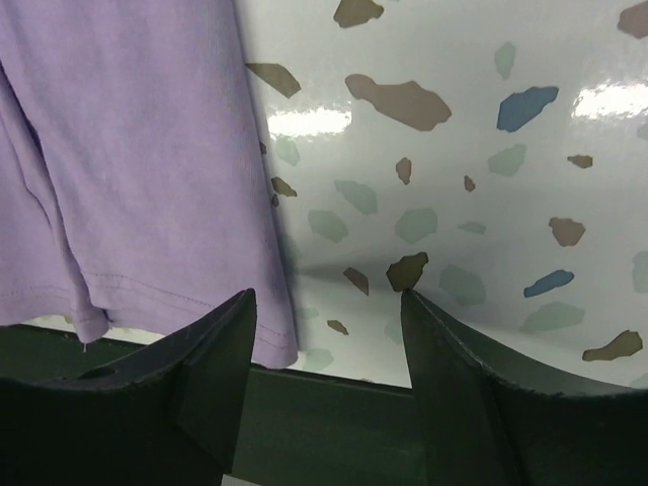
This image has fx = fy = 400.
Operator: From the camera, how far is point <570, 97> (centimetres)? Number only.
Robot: 10.0
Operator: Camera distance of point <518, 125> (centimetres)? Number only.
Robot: 10.7
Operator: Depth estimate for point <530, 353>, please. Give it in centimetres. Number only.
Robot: 14.6
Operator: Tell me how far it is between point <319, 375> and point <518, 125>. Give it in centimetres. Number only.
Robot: 14.0
